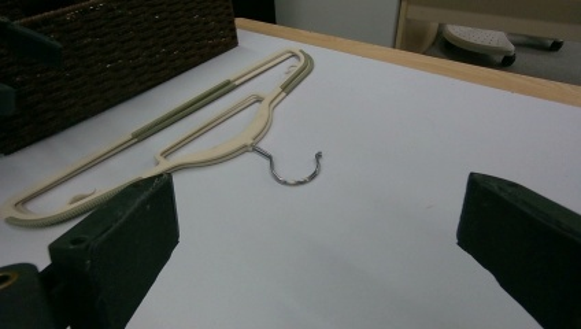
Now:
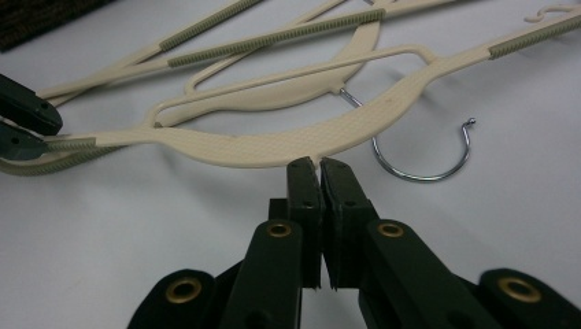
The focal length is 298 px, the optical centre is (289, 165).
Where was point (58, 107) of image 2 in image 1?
[66, 181]
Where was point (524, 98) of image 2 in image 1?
[345, 141]
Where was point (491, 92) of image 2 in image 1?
[330, 140]
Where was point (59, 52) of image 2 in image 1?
[57, 150]
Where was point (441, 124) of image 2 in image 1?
[307, 158]
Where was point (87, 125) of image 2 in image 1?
[88, 189]
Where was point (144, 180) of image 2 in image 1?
hidden
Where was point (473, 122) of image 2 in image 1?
[321, 155]
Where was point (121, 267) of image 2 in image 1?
hidden
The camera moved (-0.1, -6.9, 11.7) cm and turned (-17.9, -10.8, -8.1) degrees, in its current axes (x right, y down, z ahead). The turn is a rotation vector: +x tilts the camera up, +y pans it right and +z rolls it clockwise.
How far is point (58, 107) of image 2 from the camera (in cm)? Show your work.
Same point in image 1: (66, 181)
Lens distortion: small
With the camera's turn undone = (66, 181) rotated by (17.9, 10.8, 8.1) degrees = (142, 63)
Shift in x = 142 − 58 = 84 px
Pixels from centre = 142 − 289 = -147 px
Depth = (focal length × move right − pixels from centre × move ahead) ÷ shift = (298 × (-0.1) − (-147) × 11.7) ÷ 84 = (-29.8 − (-1719.9)) ÷ 84 = 1690.1 ÷ 84 = 20.1 cm
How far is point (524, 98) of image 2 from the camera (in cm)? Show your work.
Same point in image 1: (345, 141)
Lens distortion: small
With the camera's turn undone = (345, 141) rotated by (17.9, 10.8, 8.1) degrees = (424, 51)
Shift in x = 424 − 524 = -100 px
Pixels from centre = 424 − 289 = 135 px
Depth = (focal length × move right − pixels from centre × move ahead) ÷ shift = (298 × (-0.1) − 135 × 11.7) ÷ (-100) = (-29.8 − 1579.5) ÷ (-100) = -1609.3 ÷ (-100) = 16.1 cm
